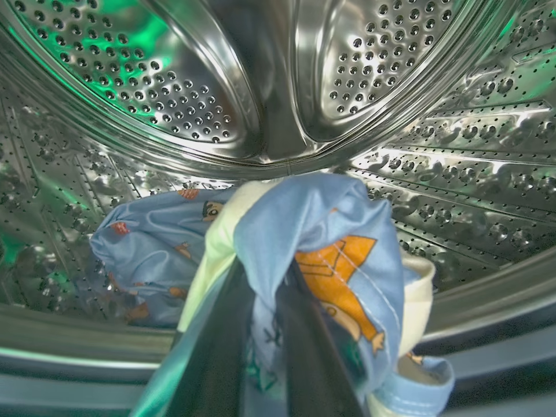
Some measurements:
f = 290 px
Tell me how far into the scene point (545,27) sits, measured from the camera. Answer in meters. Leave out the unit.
0.207
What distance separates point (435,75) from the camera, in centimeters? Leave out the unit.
28.4
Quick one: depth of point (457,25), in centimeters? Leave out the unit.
25.8
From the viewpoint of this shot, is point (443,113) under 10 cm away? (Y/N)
N
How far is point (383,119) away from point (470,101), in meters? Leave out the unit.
0.085
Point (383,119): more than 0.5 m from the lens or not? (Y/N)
N
